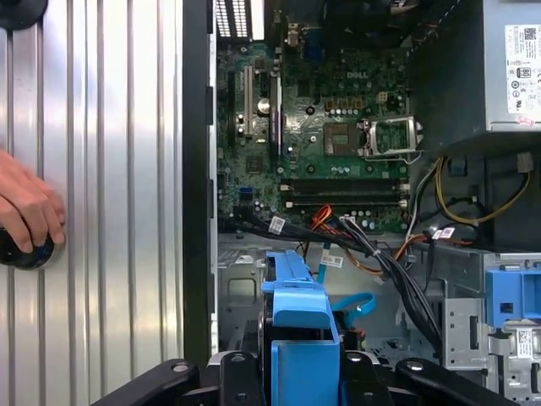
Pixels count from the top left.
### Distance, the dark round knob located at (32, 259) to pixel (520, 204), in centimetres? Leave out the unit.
57.6

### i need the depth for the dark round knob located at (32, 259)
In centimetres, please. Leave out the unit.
40.2

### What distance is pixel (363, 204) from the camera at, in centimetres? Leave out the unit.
41.6

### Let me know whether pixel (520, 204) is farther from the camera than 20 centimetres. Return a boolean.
True

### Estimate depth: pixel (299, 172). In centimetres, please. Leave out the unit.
42.5

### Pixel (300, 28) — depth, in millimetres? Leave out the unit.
401

